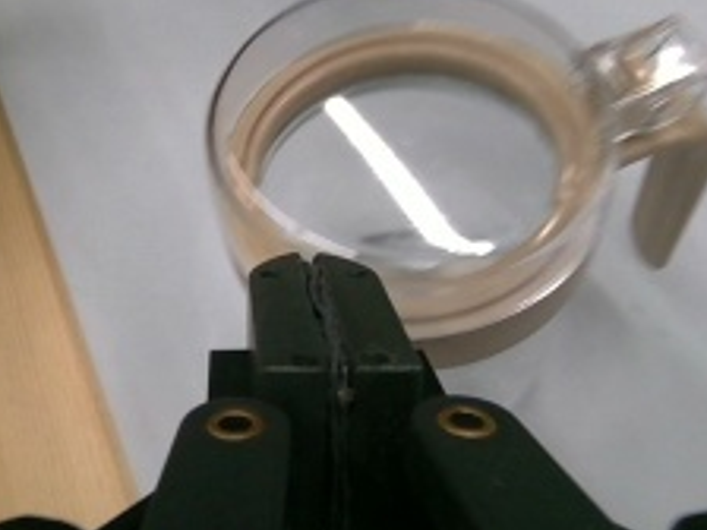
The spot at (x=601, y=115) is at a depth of 14.3 centimeters.
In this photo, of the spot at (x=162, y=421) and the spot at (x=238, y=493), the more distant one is the spot at (x=162, y=421).
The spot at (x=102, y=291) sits 23.8 centimeters from the camera.
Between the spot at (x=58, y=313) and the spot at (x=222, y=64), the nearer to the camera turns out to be the spot at (x=58, y=313).
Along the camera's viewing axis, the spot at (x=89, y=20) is 30.7 centimeters out.
